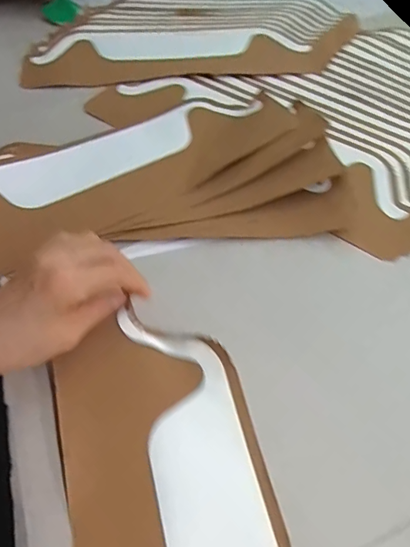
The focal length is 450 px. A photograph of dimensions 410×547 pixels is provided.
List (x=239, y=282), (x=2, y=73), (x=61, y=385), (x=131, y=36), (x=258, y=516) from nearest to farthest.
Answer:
(x=258, y=516) < (x=61, y=385) < (x=239, y=282) < (x=2, y=73) < (x=131, y=36)

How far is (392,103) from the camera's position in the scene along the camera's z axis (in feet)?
1.90

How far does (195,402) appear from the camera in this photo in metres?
0.34

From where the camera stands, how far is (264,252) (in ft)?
1.44

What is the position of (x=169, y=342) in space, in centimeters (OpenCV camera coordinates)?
(-2.8, 5.5, 36.0)

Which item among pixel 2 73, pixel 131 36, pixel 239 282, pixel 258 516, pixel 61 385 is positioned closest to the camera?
pixel 258 516

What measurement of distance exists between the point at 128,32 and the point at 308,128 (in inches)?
13.89

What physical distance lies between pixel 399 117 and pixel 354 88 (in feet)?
0.25

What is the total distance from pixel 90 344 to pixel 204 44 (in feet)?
1.71

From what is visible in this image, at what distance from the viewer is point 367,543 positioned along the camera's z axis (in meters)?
0.29

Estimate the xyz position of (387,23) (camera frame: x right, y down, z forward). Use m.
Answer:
(0.293, -0.402, 0.723)

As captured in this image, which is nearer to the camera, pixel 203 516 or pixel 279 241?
pixel 203 516

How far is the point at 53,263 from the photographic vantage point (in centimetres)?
30.6

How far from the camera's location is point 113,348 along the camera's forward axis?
35.5 centimetres

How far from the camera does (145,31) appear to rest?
26.82 inches

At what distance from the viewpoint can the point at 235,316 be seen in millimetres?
418

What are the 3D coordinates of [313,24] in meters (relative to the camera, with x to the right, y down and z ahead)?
(0.171, -0.392, 0.709)

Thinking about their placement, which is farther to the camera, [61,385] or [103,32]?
[103,32]

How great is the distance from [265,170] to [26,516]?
0.37 metres

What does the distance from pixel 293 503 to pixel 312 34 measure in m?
0.65

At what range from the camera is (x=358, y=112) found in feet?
1.78

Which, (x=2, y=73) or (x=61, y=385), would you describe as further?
(x=2, y=73)

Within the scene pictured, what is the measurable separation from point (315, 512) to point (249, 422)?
7.2 centimetres
